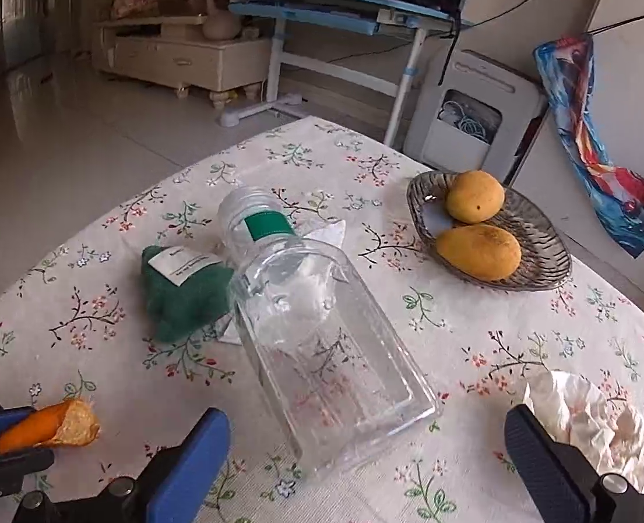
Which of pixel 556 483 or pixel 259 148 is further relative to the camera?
pixel 259 148

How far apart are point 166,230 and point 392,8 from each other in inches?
33.12

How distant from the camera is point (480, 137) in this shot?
1.00 meters

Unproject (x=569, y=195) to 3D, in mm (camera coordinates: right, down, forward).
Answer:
(727, -229, 882)

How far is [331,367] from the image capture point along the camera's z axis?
12.9 cm

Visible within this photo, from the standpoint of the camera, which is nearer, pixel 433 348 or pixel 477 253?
pixel 433 348

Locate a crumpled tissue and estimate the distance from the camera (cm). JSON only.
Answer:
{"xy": [595, 419], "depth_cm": 13.5}

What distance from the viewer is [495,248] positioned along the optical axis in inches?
9.20

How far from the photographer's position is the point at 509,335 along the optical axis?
0.22m

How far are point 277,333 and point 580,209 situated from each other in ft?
3.60

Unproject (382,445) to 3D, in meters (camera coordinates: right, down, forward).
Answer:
(0.020, 0.065, 0.115)

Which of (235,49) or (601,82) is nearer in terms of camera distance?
(601,82)

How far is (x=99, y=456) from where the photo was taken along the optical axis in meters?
0.13

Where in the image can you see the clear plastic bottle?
(321, 343)

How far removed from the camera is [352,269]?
6.25 inches

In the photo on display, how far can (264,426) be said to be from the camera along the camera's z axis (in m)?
0.16

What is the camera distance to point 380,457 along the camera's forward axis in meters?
0.15

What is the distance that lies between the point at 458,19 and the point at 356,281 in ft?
3.29

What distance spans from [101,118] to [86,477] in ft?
5.86
